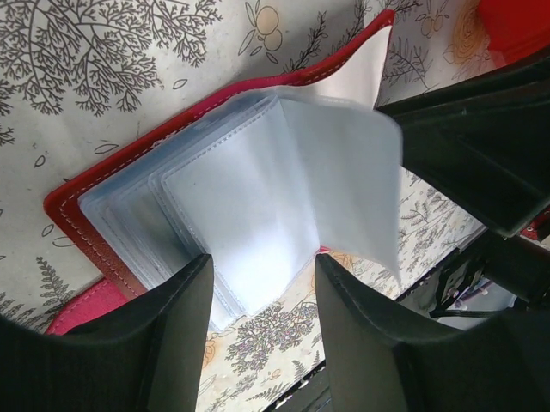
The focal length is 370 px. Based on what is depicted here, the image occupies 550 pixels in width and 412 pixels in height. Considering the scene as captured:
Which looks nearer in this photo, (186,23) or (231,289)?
(186,23)

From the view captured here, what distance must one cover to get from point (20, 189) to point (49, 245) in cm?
2.3

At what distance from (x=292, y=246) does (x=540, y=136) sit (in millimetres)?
116

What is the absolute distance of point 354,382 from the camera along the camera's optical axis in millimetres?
78

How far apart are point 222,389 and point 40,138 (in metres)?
0.189

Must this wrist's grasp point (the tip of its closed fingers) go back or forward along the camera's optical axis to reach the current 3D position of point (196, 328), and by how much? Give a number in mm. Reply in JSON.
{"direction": "back", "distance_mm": 43}

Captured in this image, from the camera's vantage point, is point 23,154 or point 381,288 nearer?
point 23,154

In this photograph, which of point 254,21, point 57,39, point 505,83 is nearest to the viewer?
point 57,39

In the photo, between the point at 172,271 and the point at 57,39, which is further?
the point at 172,271

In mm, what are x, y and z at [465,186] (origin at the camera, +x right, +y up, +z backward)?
(90, 9, -175)

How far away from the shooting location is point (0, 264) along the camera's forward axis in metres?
0.116

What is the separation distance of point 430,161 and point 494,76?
0.152 ft

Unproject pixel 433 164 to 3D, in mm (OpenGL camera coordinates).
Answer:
(75, 20, -176)

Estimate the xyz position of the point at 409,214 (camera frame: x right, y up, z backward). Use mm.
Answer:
(104, -6, -287)

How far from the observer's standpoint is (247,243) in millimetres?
162

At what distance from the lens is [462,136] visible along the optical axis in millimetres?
164

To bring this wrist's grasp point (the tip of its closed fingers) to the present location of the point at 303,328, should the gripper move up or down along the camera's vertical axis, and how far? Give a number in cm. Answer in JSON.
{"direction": "down", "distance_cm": 6.7}

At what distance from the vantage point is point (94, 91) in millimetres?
111

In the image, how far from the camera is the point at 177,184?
0.422ft

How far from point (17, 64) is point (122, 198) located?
47mm

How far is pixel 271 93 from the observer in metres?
0.146

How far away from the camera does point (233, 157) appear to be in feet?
0.455

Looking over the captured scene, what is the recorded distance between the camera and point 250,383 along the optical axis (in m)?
0.253

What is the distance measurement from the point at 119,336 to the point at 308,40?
0.134 metres

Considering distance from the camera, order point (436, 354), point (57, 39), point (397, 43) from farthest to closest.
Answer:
point (397, 43)
point (57, 39)
point (436, 354)

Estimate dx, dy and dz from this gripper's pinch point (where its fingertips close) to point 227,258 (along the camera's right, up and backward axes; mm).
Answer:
(-16, -2, -8)

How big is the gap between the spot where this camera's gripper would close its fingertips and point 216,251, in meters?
0.021
